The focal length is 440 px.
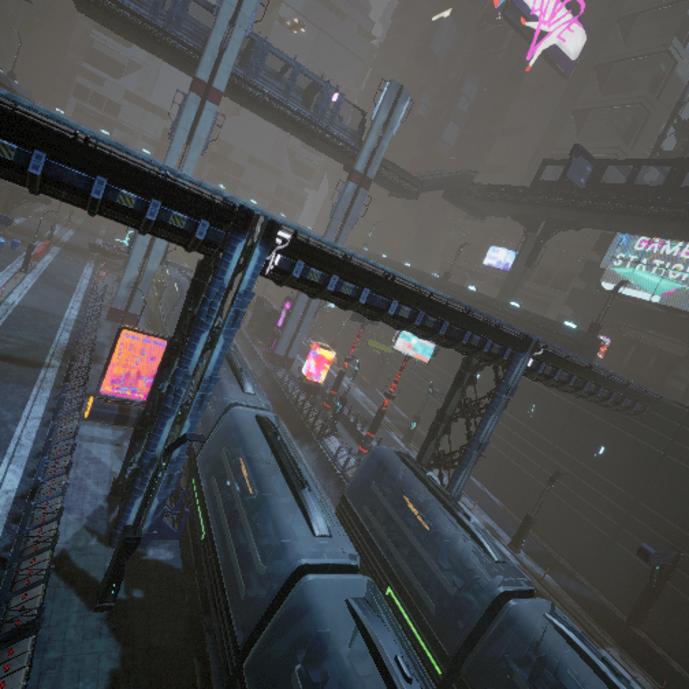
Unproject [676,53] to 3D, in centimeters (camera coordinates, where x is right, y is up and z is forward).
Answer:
(3743, 3293, 4802)

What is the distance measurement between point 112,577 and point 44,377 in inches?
565

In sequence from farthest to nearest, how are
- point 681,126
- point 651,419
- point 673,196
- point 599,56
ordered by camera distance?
1. point 599,56
2. point 681,126
3. point 673,196
4. point 651,419

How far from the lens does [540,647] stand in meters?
18.6

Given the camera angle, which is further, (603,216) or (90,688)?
(603,216)

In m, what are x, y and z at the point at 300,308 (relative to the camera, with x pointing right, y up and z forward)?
(-4.10, 3.46, 40.17)

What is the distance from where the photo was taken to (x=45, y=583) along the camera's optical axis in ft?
38.5

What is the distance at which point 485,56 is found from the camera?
72785 mm

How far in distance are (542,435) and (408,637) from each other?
70.1 feet

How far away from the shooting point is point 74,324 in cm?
3049

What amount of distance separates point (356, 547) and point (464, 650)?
5.92m

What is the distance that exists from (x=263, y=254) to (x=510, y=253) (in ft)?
170

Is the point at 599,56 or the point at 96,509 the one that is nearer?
the point at 96,509

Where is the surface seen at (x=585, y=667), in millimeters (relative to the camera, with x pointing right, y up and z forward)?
(10477, -13969, 19631)

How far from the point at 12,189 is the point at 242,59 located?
27298 mm

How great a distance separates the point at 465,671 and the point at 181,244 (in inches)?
599

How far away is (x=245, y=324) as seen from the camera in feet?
169

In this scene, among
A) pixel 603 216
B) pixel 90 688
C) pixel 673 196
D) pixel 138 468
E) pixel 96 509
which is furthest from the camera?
pixel 603 216

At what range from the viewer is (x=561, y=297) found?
50524 mm

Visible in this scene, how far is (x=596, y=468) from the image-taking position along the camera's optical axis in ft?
94.1

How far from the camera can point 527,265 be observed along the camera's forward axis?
41676 mm

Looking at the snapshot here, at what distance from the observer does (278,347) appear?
40797 mm

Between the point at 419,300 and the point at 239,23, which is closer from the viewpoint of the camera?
the point at 419,300
